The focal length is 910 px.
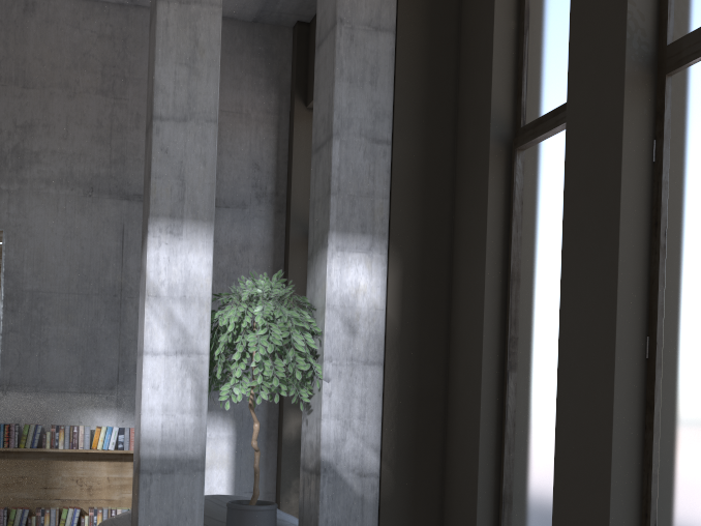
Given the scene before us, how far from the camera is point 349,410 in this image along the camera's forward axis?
579cm

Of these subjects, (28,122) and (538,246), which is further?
(28,122)

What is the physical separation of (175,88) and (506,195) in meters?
2.13

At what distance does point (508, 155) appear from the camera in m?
5.78

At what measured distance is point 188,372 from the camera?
18.1 feet

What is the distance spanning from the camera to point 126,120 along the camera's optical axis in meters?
9.00

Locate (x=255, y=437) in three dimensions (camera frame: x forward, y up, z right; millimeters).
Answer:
(5823, -1136, -616)

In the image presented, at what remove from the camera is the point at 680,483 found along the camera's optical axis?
4032 mm

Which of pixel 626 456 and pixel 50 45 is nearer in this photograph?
pixel 626 456

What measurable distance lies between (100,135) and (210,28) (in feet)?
11.3

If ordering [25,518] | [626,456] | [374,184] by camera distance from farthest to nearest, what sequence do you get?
[25,518] > [374,184] > [626,456]

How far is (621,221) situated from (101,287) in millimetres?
5709

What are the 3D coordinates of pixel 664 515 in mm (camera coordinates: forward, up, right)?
(4109, -1143, 1424)

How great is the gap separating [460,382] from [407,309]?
1.95 ft

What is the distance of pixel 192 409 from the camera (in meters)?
5.48

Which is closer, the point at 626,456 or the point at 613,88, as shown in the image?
the point at 626,456

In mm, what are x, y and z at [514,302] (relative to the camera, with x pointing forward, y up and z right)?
(5599, -249, 990)

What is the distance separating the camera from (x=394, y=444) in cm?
584

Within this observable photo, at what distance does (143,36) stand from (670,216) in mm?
6292

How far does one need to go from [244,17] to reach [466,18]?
374 cm

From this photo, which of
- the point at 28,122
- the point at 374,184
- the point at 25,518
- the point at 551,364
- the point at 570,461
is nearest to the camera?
the point at 570,461

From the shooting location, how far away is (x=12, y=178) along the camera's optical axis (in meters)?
8.60

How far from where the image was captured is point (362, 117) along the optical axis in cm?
606
